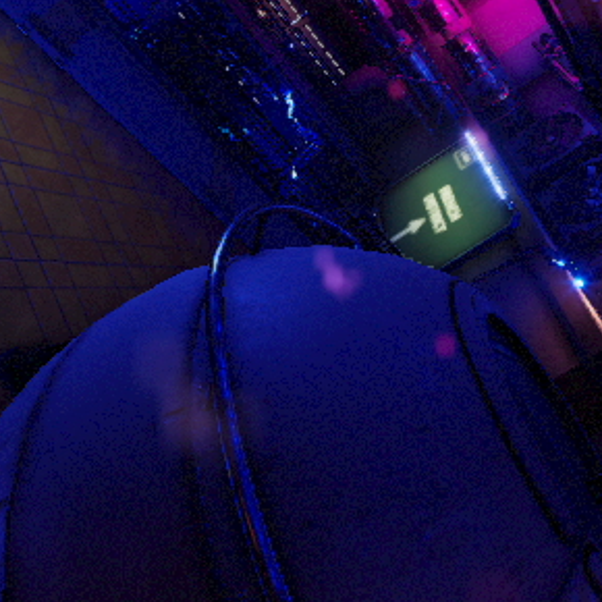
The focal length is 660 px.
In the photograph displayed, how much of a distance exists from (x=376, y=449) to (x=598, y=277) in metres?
14.5

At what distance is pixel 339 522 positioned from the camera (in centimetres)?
493

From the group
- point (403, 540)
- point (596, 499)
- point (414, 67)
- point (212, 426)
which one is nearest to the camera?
point (403, 540)

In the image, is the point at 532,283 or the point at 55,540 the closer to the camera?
the point at 55,540

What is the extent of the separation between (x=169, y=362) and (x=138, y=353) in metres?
0.42

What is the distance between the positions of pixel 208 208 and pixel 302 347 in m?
10.1

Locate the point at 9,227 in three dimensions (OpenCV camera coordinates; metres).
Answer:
(-3.96, -1.12, 10.07)

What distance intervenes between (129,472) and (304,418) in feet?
4.27

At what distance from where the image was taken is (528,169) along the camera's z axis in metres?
29.4

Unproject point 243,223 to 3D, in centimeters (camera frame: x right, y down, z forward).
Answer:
(-52, -80, 666)

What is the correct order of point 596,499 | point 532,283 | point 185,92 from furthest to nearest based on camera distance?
point 532,283 → point 185,92 → point 596,499

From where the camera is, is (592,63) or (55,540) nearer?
(55,540)

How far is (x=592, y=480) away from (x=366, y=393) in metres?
3.63

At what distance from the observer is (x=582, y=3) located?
10.9m

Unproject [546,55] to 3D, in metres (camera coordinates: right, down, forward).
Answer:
(13.13, -13.16, 32.46)

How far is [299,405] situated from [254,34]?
27373mm

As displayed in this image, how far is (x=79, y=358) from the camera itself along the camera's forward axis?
6729 millimetres

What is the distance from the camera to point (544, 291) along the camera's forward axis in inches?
831

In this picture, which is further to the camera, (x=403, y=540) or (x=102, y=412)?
(x=102, y=412)

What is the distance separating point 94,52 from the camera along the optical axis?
15.2m

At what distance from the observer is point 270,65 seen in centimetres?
2875

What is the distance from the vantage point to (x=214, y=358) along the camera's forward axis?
5098mm

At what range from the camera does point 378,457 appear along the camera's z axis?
5.15 meters
